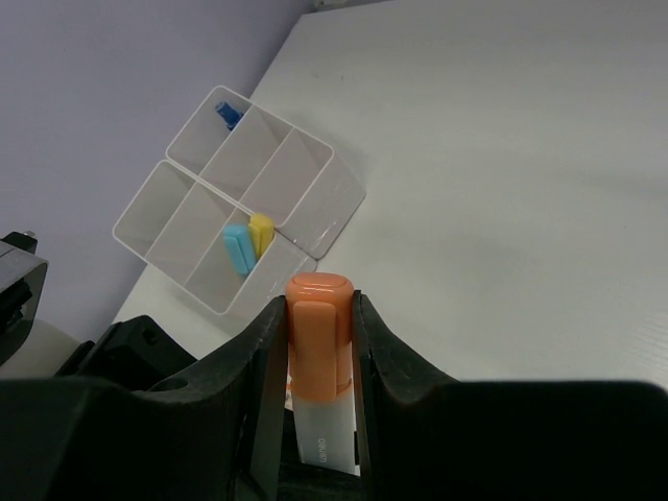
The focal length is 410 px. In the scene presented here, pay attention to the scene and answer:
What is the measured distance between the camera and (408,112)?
1.496 feet

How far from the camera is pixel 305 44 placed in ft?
2.125

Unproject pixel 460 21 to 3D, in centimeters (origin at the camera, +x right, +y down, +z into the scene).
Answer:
(14.5, -26.9, 47.4)

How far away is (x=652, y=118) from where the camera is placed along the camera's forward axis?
0.309 m

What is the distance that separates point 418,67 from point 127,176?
0.427 metres

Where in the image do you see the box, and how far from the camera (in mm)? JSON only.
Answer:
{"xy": [328, 209], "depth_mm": 407}

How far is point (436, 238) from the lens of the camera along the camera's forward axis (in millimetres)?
368

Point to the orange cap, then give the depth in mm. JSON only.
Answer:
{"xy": [319, 333], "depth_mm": 139}

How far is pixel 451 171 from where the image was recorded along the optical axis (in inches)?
15.34

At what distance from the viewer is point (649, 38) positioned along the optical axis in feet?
1.109

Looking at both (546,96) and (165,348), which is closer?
(165,348)

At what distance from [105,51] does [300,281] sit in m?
0.556

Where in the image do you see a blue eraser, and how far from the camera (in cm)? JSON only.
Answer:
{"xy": [238, 248], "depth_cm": 35.9}

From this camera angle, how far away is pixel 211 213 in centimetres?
42.9

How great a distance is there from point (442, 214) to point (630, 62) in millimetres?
196

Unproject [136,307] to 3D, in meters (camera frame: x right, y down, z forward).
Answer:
(-0.285, 0.076, 0.584)

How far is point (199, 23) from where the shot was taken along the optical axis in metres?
0.602

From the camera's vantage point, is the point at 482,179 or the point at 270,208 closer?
the point at 482,179

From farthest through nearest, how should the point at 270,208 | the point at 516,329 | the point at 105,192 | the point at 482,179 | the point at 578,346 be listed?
the point at 105,192, the point at 270,208, the point at 482,179, the point at 516,329, the point at 578,346

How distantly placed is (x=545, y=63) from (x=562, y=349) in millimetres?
270

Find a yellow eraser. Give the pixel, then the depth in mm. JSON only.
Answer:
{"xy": [259, 232], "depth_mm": 365}
